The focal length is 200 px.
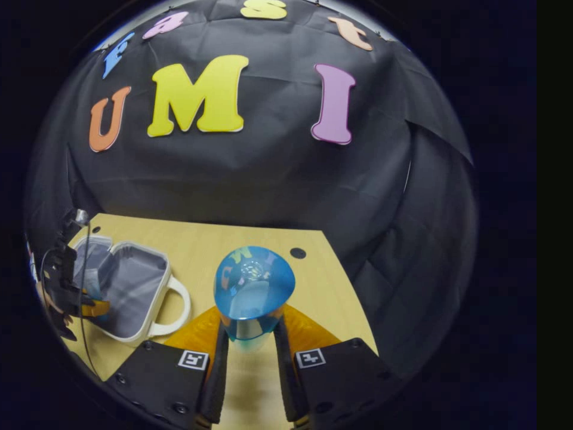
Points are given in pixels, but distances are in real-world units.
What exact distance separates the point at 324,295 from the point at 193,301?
0.340 meters

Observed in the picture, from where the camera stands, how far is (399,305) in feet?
2.740

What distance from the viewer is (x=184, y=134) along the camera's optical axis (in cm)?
54.6

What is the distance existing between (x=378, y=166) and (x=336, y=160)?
20.9 centimetres

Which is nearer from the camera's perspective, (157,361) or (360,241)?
(157,361)

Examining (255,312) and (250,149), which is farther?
(250,149)

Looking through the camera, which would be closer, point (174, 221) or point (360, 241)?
point (174, 221)

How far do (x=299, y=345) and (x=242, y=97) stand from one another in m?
0.699

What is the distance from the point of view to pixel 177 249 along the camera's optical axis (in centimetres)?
51.9

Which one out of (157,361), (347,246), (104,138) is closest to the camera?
(157,361)

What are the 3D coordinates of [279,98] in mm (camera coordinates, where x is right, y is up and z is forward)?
(-1, 440, 550)

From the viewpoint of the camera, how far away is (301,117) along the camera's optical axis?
0.592 meters

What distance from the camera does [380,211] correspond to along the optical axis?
87.2 centimetres

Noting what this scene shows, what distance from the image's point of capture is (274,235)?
71.0cm

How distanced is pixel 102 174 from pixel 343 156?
93.9 cm

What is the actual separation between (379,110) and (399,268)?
84.8 centimetres

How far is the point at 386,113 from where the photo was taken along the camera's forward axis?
0.650 meters

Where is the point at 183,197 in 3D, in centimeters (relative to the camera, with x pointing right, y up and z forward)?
(-36.9, 8.1, 64.1)

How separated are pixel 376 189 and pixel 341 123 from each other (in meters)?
0.352

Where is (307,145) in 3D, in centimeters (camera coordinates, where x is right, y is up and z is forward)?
(8.0, 27.2, 64.2)

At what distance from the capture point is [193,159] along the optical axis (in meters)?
0.588

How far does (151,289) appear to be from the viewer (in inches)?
13.53

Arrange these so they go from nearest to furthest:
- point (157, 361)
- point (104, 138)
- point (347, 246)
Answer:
point (157, 361) → point (104, 138) → point (347, 246)
